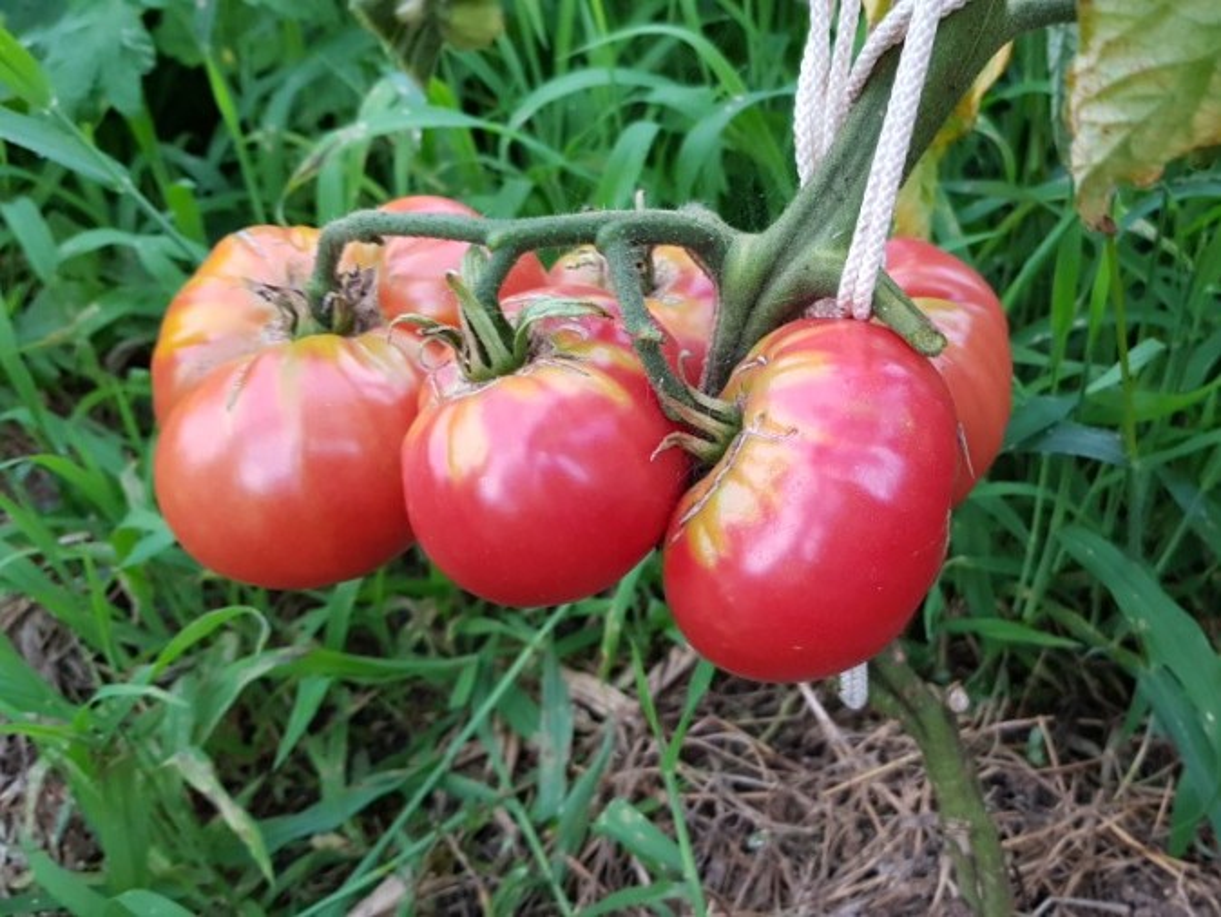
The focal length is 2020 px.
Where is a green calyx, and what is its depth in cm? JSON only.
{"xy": [491, 325], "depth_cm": 50.2}
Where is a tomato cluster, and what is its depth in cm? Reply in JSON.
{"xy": [573, 444], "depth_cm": 48.8}
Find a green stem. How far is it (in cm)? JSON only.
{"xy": [517, 236], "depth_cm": 49.5}
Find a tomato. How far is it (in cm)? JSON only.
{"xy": [816, 504], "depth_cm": 47.1}
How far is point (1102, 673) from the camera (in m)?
0.742
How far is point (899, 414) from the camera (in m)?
0.474
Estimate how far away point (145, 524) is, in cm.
73.3
